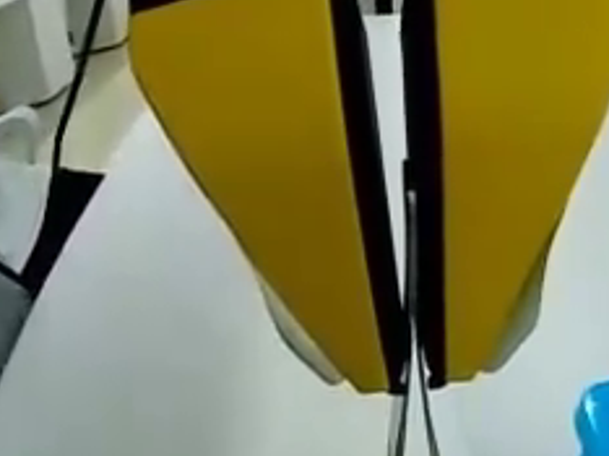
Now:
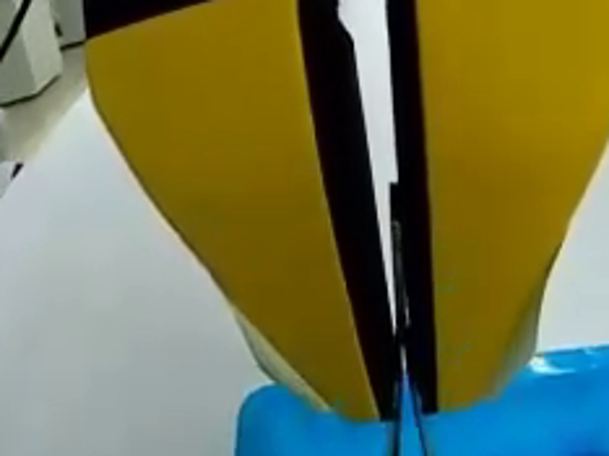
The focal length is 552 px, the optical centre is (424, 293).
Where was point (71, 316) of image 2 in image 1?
[236, 321]
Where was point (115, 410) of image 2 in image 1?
[328, 421]
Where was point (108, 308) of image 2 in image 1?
hidden
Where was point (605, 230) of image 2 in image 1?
out of view
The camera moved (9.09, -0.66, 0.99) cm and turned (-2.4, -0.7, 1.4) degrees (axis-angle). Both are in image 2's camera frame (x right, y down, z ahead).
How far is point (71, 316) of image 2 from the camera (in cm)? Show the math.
In image 1: (236, 321)
Lens distortion: too large to triangulate
Depth ≈ 23.1 cm
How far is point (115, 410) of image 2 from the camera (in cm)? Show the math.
In image 1: (328, 421)
Lens distortion: too large to triangulate
Depth ≈ 19.3 cm
